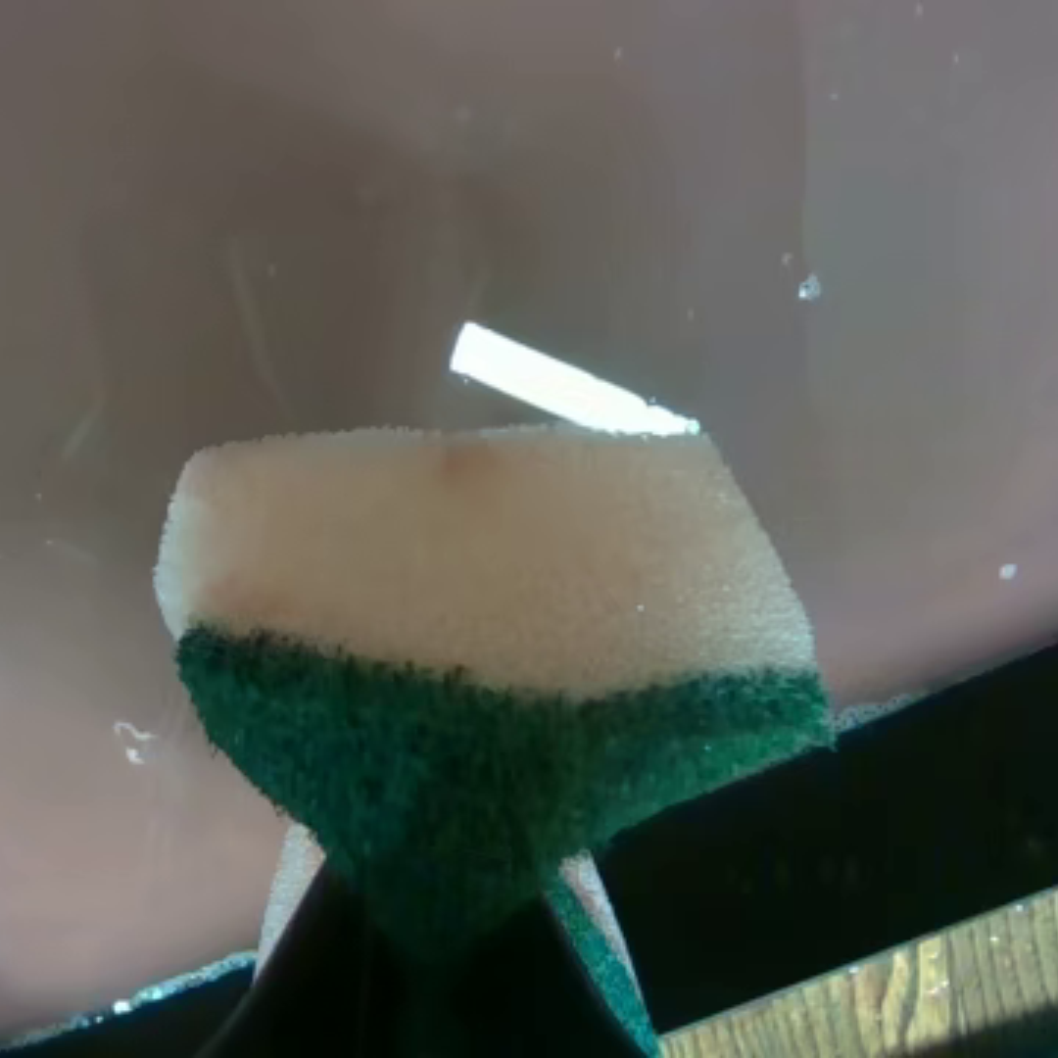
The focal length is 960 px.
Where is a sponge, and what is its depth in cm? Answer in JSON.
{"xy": [486, 615], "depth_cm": 7.5}
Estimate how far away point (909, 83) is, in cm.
12.4
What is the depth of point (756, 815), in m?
0.17
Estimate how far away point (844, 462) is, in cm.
14.9
